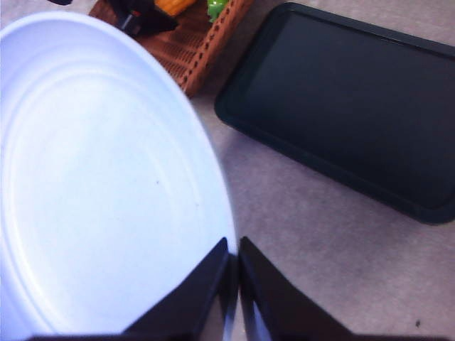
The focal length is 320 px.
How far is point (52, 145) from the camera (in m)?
0.170
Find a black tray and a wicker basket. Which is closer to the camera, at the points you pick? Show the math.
Black tray: at (350, 96), depth ≈ 32.7 cm
Wicker basket: at (187, 50), depth ≈ 40.9 cm
Comparison: 32.7 < 40.9
Answer: black tray
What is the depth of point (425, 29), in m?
0.321
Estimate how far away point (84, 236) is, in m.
0.171
